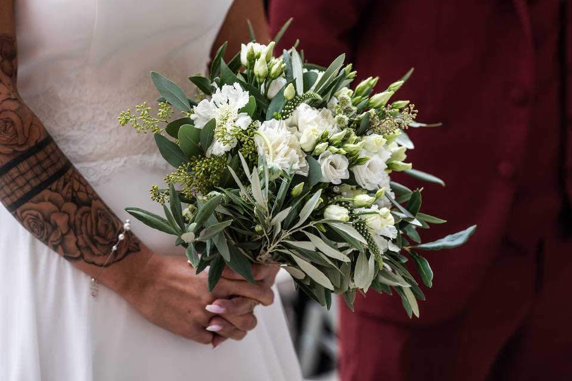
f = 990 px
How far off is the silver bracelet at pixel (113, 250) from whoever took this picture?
101.4 cm
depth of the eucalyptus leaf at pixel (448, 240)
101.2 cm
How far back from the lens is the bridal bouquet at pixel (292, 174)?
90.2 cm
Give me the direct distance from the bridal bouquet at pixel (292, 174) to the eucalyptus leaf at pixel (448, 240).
20.5 cm
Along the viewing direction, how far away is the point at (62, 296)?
101.8 cm
